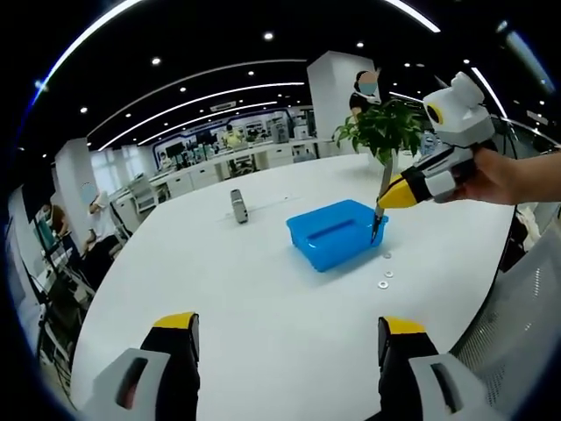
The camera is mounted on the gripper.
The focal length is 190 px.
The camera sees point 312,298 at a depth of 0.255 m.
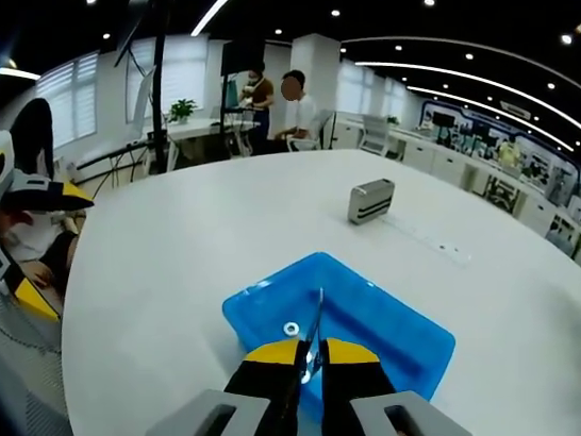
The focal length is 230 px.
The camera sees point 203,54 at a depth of 3.431 m.
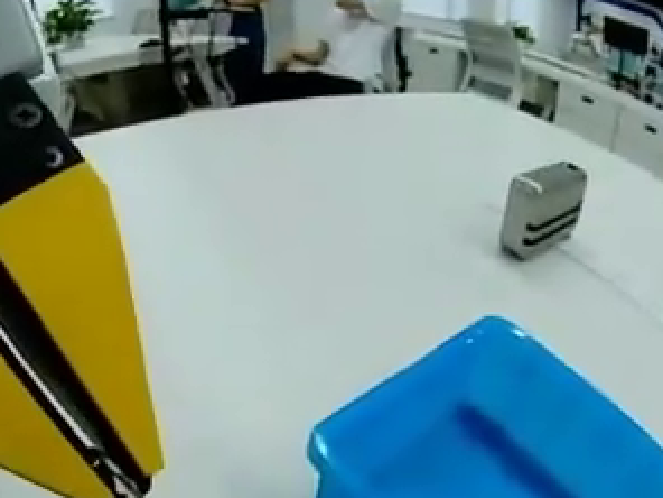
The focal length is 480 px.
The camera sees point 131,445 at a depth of 0.060 m.
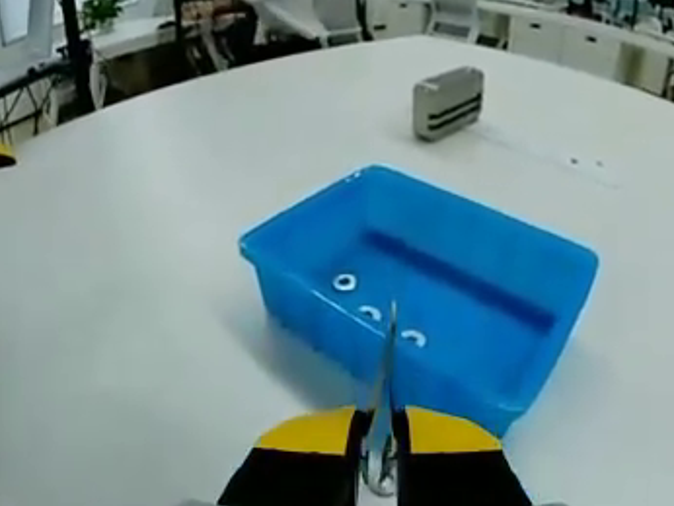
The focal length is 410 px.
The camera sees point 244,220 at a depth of 0.333 m.
